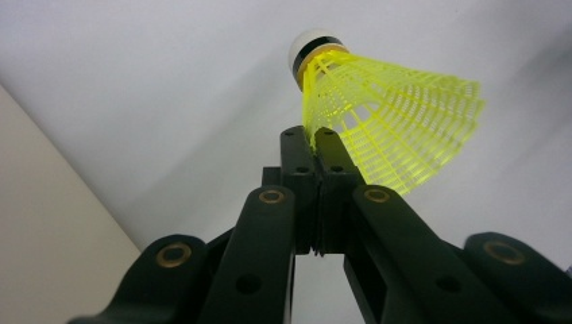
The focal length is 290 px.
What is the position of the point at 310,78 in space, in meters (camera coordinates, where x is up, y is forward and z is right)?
(0.033, 0.114, 0.010)

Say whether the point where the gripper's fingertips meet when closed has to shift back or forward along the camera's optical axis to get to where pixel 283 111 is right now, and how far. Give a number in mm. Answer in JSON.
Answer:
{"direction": "forward", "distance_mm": 95}

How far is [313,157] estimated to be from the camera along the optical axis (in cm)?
9.9

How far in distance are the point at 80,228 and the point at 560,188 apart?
0.327 meters

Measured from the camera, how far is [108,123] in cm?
19.7

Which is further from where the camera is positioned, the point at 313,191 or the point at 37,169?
the point at 37,169

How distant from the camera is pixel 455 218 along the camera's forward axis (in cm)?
20.2

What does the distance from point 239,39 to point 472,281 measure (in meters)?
0.198

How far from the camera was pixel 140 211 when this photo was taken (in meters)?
0.193

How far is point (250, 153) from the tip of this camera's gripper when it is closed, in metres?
0.096

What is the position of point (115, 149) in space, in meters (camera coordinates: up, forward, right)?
(0.009, 0.196, -0.115)

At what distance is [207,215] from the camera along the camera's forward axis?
195 millimetres

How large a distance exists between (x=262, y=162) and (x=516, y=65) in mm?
198

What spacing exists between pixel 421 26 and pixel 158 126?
7.88 inches

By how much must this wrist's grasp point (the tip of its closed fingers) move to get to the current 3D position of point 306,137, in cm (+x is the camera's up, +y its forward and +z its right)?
(0.5, 0.8, 0.4)

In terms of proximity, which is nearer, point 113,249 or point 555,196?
point 113,249

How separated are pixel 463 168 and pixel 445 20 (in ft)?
0.355

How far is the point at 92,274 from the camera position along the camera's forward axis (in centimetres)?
18.2

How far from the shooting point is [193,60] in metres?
0.203

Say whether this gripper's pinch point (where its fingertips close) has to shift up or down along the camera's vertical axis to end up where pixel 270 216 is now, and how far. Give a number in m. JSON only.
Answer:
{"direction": "down", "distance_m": 0.018}

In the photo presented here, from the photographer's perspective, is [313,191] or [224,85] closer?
[313,191]

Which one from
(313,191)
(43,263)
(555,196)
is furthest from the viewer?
(555,196)

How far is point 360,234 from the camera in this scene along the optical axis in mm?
74

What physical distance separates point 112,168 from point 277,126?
0.114 m

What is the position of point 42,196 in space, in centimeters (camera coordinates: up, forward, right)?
(-2.2, 18.4, -15.5)

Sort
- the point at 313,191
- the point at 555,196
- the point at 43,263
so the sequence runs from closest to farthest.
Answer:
1. the point at 313,191
2. the point at 43,263
3. the point at 555,196

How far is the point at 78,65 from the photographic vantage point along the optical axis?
0.198 m
